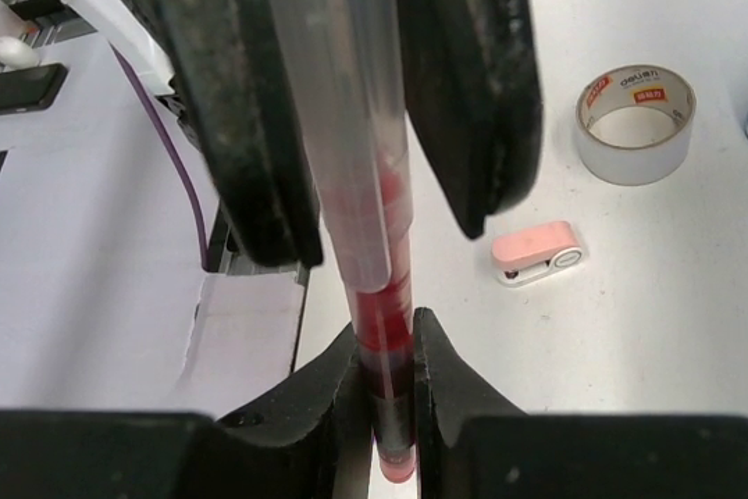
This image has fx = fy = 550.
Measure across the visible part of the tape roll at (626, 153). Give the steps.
True span ~ 9.6 cm
Edge pixels: (632, 185), (638, 66)
Span in the image = sqrt((638 - 632)**2 + (185 - 66)**2) = 119 px
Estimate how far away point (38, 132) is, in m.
0.741
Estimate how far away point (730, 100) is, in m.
0.434
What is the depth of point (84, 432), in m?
0.033
